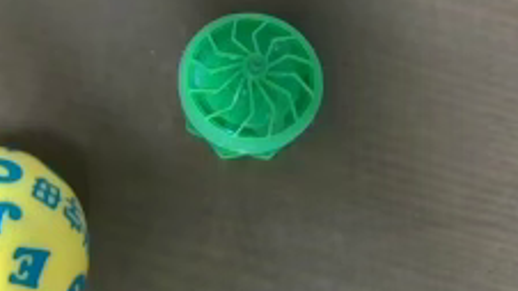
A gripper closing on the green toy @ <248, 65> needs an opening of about 0.050 meters.
